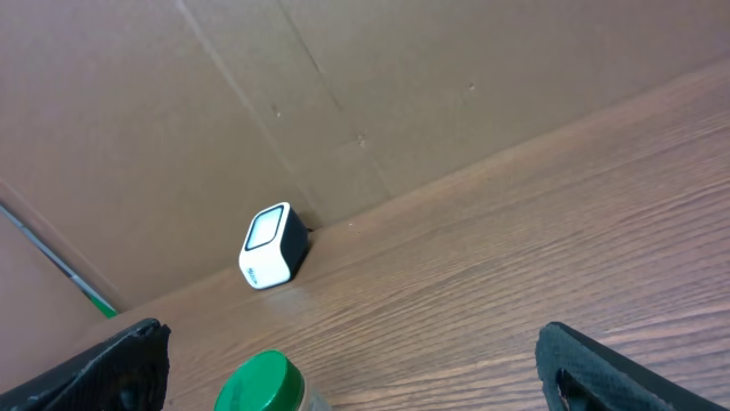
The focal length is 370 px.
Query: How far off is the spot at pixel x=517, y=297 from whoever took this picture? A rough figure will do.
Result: Roughly 33 centimeters.
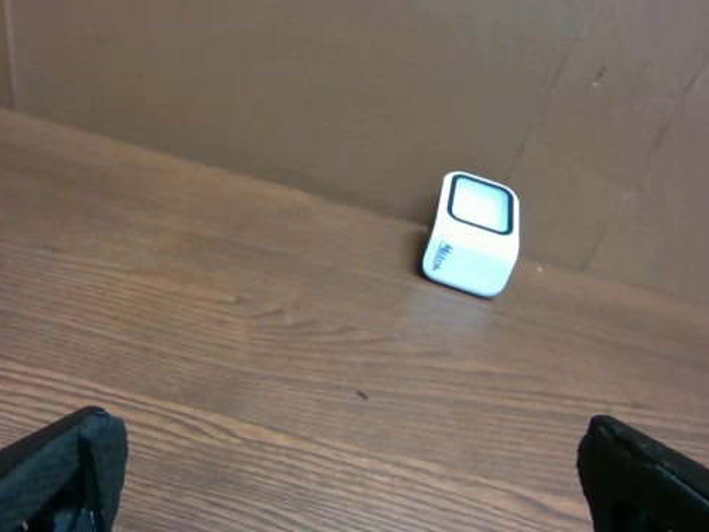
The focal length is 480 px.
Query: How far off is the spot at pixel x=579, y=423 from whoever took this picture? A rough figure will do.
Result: Roughly 38 centimeters.
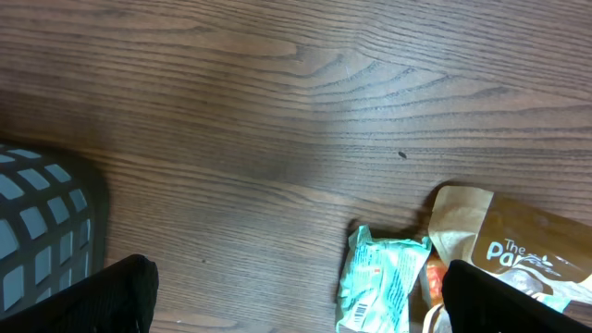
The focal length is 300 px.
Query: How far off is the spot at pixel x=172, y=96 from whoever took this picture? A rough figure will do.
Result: Roughly 26 centimeters.
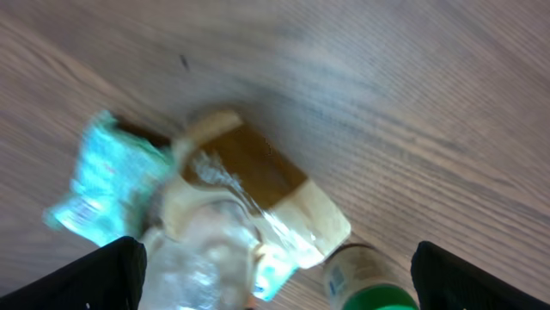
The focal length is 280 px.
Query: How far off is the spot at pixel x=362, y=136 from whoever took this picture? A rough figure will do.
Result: Roughly 26 centimeters.
